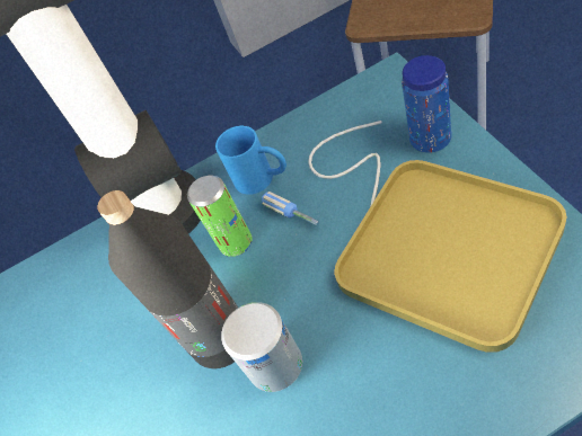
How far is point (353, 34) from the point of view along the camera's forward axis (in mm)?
1908

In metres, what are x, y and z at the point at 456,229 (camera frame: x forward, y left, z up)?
(0.859, -0.230, -0.016)

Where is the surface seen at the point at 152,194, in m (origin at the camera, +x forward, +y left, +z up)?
(0.925, 0.203, 0.035)

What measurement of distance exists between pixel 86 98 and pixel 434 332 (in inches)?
21.01

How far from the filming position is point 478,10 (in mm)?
1830

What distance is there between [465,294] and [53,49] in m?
0.593

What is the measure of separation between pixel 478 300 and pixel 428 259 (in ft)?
0.297

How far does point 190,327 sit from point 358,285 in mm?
241

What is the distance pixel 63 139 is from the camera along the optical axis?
8.868ft

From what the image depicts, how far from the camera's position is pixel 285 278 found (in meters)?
0.886

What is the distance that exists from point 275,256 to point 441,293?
0.248m

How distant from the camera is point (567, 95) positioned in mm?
2154

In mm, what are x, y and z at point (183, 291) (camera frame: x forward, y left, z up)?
(683, 118, -80)

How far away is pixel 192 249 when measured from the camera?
0.682 meters

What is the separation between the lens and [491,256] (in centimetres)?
82.0

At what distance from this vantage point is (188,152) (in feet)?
8.074

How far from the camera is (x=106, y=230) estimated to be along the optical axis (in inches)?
40.52
